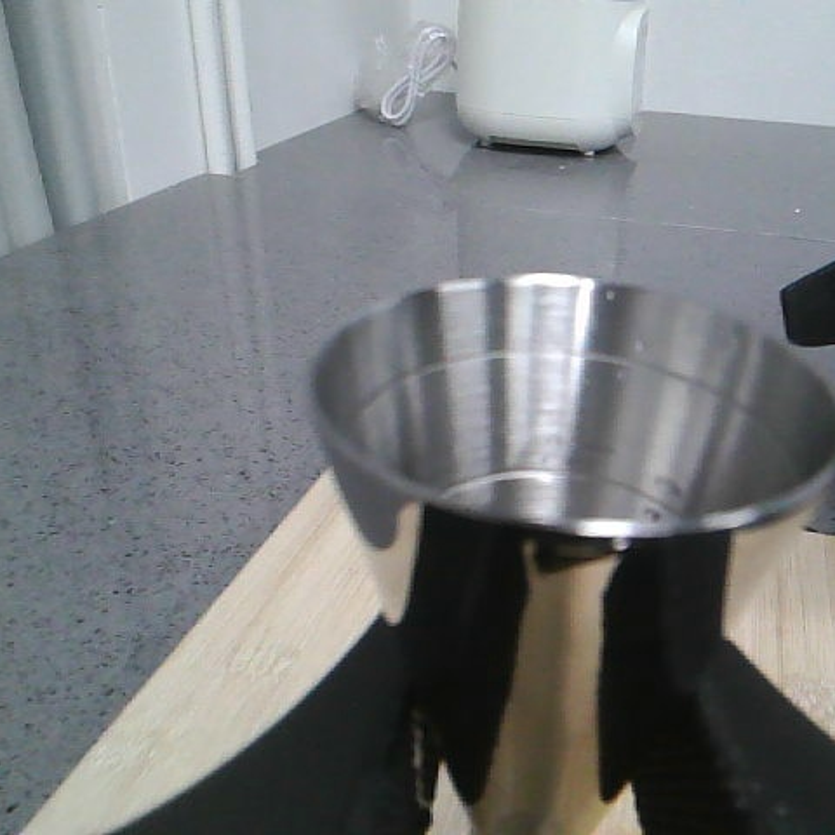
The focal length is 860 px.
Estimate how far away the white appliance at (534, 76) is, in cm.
95.9
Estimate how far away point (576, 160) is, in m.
0.947
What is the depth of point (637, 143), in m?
1.058
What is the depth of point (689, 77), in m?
1.241
